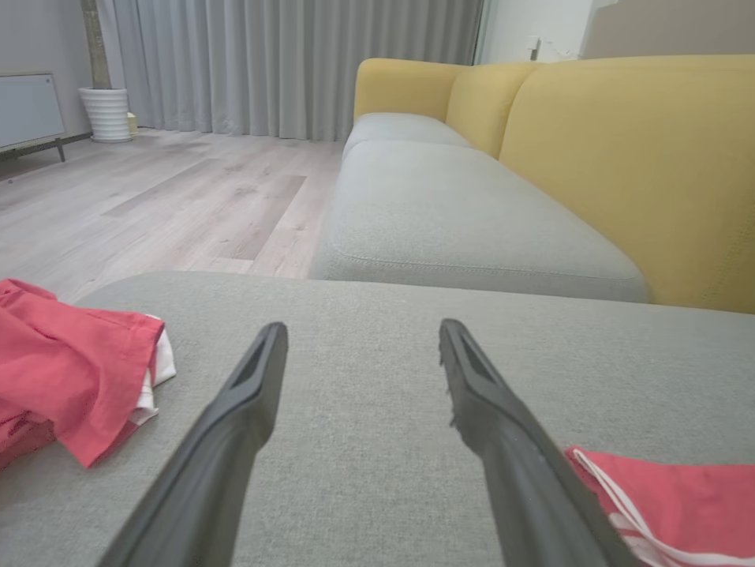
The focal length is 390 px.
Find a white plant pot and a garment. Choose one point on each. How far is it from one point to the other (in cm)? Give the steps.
White plant pot: pixel (106, 102), depth ≈ 277.9 cm
Garment: pixel (15, 376), depth ≈ 21.0 cm
Gap in the image plane ≈ 226.5 cm
Depth gap = 277.9 − 21.0 = 256.9 cm
Total distance = √(gap in the image plane² + depth gap²) = √(226.5² + 256.9²) = 342.5 cm
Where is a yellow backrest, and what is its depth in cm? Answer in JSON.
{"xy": [695, 149], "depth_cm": 60.2}
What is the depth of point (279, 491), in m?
0.21
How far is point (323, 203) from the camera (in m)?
1.94
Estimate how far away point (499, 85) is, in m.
1.58
